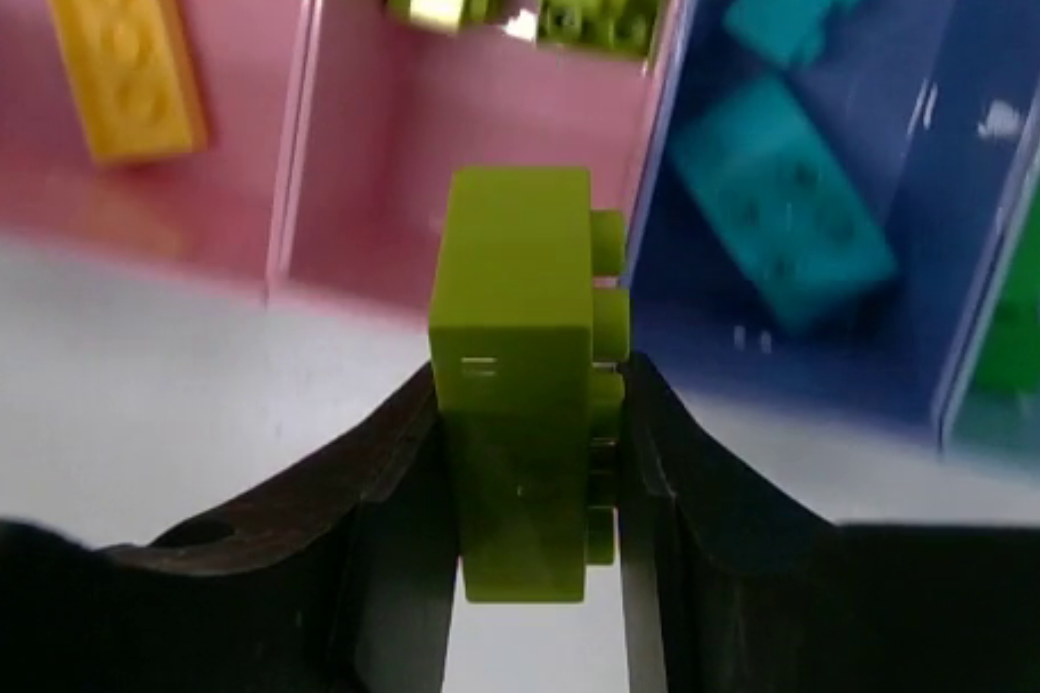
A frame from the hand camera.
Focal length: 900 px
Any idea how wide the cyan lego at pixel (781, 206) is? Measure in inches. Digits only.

1.3

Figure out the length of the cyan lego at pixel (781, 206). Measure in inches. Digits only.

2.3

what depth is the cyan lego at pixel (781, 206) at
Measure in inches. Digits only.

8.4

